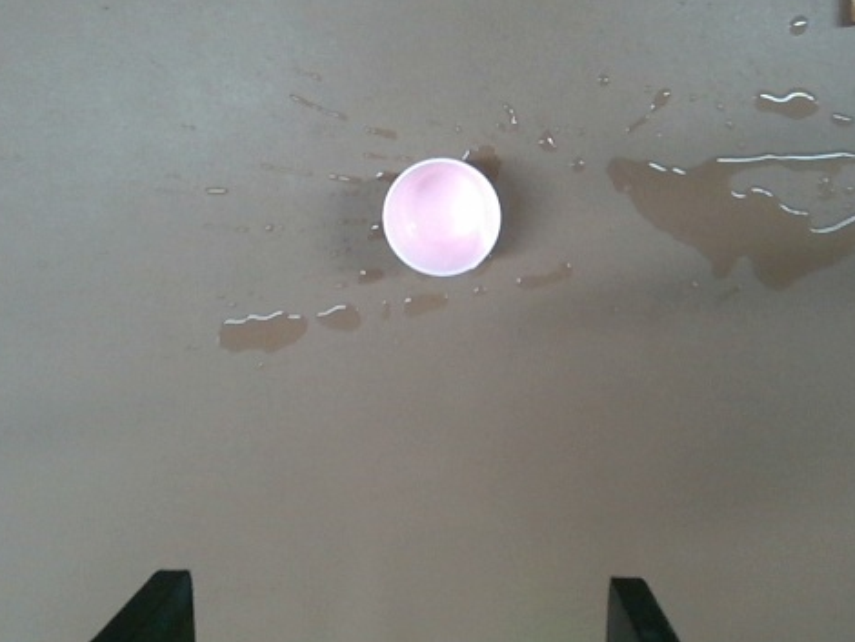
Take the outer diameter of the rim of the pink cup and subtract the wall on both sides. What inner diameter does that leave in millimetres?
68 mm.
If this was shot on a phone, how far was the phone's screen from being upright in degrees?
74°.
